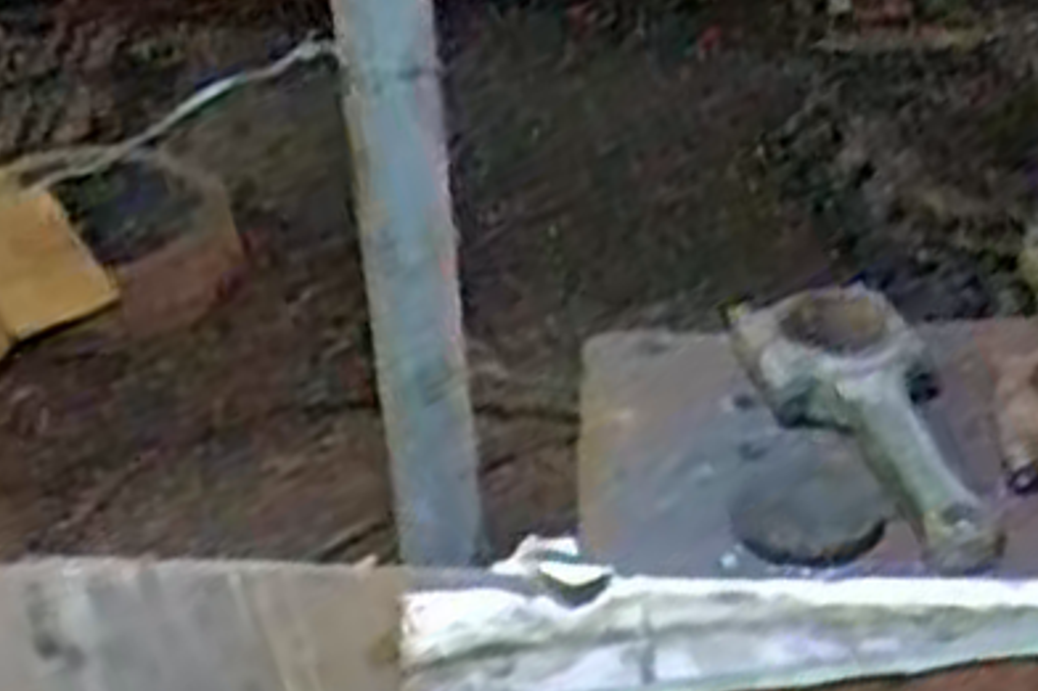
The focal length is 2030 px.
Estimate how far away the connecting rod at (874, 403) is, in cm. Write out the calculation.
Opposite edges: (743, 302), (978, 571)
Real size ≈ 24.3 cm
Size in the image = √((978 − 743)² + (571 − 302)²) = 357 px
Distance = focal length × real size / size in the image = 2030 × 24.3 / 357 = 138.2 cm
